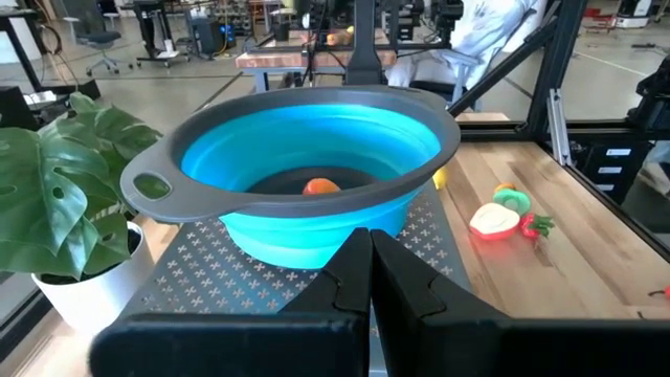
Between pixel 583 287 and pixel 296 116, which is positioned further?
pixel 583 287

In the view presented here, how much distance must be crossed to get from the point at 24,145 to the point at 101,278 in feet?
0.447

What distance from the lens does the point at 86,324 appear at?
13.64 inches

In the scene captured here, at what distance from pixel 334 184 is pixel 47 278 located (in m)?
0.286

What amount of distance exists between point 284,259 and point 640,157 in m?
0.927

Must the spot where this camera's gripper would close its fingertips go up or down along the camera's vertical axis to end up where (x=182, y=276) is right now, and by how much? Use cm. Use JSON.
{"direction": "down", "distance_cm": 4.2}

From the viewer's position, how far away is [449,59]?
212.0 centimetres

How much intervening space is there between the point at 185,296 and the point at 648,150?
98.8 cm

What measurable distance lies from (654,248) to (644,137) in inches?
17.34

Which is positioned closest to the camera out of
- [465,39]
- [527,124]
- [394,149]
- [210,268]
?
[210,268]

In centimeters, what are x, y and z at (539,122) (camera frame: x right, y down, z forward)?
(44.9, -15.6, 74.5)

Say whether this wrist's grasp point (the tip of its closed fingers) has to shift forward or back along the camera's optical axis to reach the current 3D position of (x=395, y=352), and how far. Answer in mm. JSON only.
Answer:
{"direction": "back", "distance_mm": 33}

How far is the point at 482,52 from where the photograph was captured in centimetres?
200.3

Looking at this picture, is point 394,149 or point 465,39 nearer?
point 394,149

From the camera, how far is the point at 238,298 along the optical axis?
22.4 centimetres

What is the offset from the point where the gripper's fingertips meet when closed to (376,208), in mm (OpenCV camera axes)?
(11, -10, 77)

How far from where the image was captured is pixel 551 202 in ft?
1.839

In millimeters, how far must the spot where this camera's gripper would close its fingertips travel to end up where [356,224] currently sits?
84

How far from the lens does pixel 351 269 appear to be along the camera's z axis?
0.077 meters

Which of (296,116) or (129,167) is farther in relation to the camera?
(296,116)

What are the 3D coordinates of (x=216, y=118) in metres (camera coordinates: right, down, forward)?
(-0.102, -0.062, 0.287)

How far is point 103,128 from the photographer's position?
0.282m

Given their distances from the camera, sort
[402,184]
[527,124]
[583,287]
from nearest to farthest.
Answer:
[402,184] → [583,287] → [527,124]

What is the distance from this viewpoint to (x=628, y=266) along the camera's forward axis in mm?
430

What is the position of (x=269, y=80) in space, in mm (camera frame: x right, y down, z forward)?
(-412, -685, 2066)

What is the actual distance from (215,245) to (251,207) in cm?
12.4

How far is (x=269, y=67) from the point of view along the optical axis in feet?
6.142
